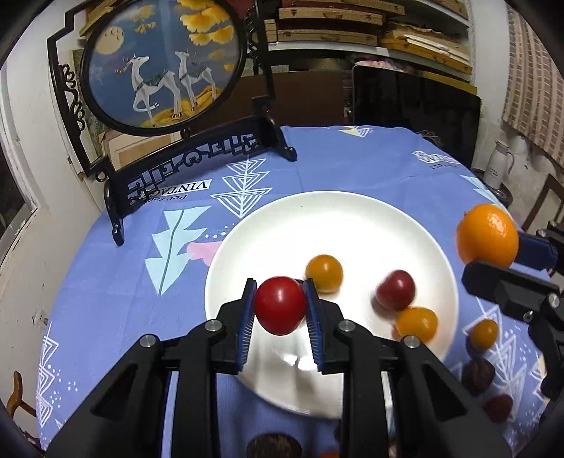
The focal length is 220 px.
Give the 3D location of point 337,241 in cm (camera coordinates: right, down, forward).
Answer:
(7.0, 1.2, 25.6)

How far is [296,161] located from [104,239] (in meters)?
0.416

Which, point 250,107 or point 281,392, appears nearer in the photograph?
point 281,392

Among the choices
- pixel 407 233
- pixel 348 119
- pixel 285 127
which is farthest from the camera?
pixel 348 119

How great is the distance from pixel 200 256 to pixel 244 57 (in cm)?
36.2

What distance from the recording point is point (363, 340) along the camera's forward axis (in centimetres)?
6.6

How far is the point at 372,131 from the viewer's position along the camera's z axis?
1.749ft

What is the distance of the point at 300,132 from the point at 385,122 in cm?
72.4

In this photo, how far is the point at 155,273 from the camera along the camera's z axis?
0.251 m

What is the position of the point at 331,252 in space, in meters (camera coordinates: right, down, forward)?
(0.061, 0.024, 0.247)

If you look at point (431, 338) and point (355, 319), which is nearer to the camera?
point (431, 338)

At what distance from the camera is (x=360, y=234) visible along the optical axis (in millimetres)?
259

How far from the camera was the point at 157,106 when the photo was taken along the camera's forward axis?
284 mm

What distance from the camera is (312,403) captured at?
4.70 inches

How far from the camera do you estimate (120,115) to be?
0.251 metres

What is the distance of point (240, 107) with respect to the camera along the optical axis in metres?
0.984

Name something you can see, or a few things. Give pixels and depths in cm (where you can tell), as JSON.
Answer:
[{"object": "orange", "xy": [488, 234]}, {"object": "black stand", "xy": [166, 67], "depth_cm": 24.9}, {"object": "yellow tomato", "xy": [485, 333]}, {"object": "dark panel", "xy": [416, 106], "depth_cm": 84.8}, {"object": "red cherry tomato", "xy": [280, 305], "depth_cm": 10.1}, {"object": "white plate", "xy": [317, 226], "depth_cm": 27.3}]
